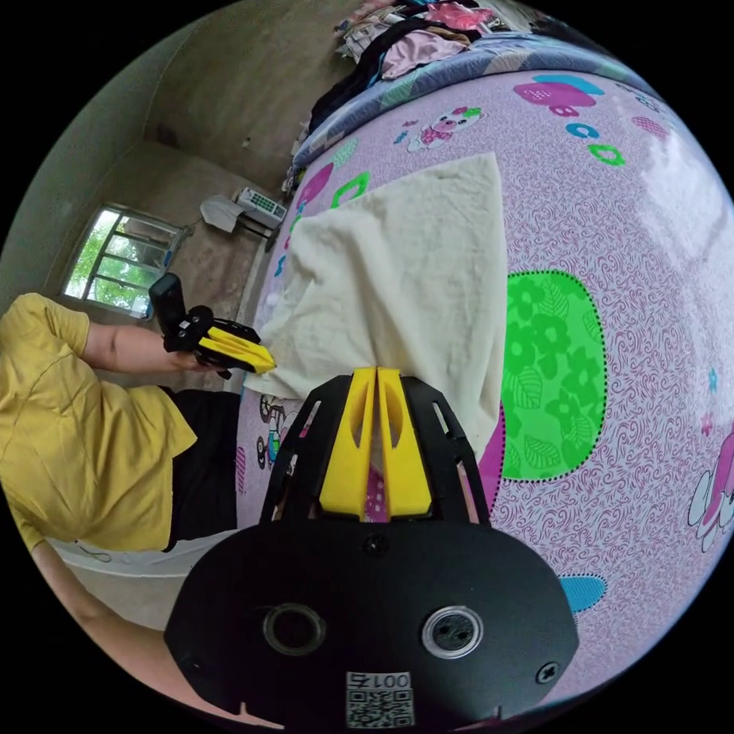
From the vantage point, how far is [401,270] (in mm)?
202

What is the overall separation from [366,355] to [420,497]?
15.9 cm

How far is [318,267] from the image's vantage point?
0.901 ft

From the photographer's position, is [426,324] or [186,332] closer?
[426,324]

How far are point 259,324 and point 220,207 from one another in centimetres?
322.0

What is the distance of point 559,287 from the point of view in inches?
4.96

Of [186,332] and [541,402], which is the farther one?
[186,332]

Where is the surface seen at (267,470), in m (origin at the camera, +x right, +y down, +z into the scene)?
(-0.172, 0.176, 0.341)

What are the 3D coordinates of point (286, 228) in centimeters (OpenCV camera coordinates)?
(-21.9, -37.2, 51.6)

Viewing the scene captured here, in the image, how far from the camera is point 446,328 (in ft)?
0.537

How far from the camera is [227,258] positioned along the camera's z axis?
2.653 meters

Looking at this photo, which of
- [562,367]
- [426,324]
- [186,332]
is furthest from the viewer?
[186,332]

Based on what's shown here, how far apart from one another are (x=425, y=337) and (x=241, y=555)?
0.554ft

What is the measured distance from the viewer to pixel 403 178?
0.788ft

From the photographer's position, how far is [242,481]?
0.415m

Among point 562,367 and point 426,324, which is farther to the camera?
point 426,324

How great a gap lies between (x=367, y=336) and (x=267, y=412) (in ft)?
0.840

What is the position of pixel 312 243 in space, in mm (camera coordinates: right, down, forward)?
(-82, -185, 302)

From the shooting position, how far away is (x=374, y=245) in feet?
0.734

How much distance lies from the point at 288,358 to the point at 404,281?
171 millimetres

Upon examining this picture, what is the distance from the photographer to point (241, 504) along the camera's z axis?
41.2 centimetres

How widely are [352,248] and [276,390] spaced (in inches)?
8.21

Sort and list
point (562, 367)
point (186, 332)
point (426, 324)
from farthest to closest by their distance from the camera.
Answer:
point (186, 332), point (426, 324), point (562, 367)
